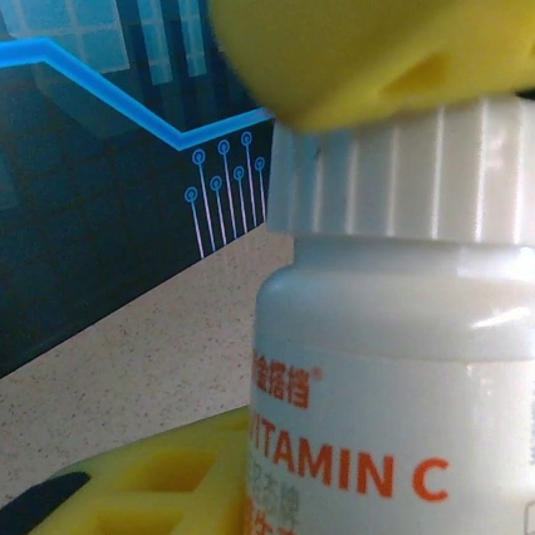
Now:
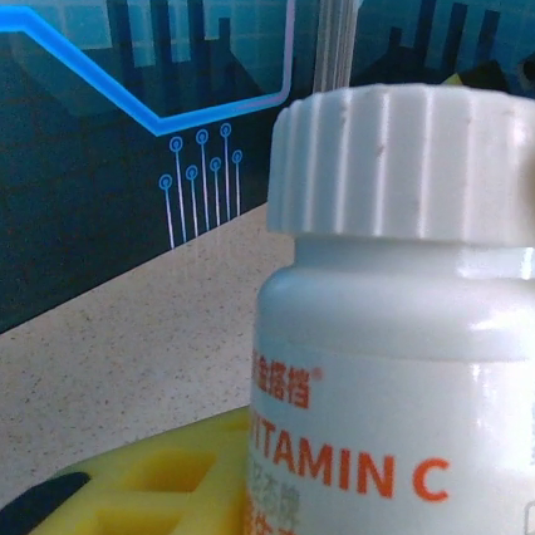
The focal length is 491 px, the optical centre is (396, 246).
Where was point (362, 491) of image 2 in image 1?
moved
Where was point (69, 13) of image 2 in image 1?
[87, 39]
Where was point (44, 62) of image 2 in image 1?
[66, 89]
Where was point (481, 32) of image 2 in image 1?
hidden
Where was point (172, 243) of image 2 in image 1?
[202, 253]
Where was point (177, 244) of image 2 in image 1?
[207, 254]
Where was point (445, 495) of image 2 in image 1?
moved
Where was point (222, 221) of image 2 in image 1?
[249, 228]
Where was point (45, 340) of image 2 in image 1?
[87, 356]
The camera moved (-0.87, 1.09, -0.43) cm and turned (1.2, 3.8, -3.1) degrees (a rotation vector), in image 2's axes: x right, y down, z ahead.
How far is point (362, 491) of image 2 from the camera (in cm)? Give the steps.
Same point in image 1: it moved, so can't triangulate
Estimated depth ≈ 4.6 cm
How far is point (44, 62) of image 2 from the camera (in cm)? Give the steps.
Same point in image 1: (66, 89)
Lens distortion: too large to triangulate
Estimated depth ≈ 38.5 cm
